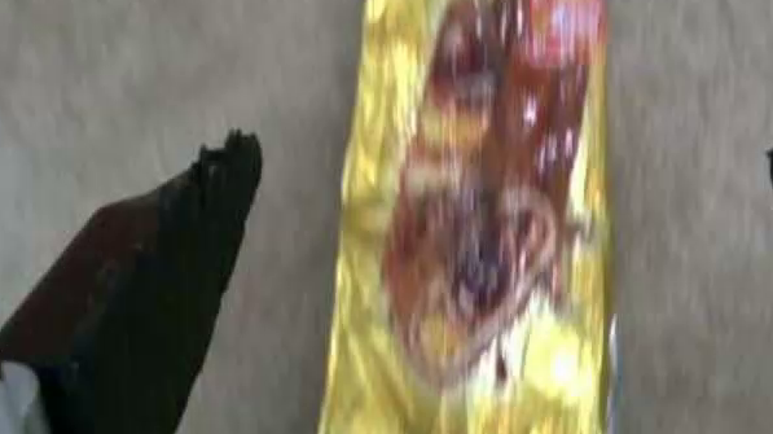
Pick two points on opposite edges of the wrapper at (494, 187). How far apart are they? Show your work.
True size: about 6.5 cm
Endpoints: (343, 172), (606, 199)
Size in the image = sqrt((606 - 343)^2 + (199 - 172)^2) = 264 px
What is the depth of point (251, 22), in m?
0.172
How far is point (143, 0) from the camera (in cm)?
16.8
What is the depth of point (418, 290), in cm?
14.1
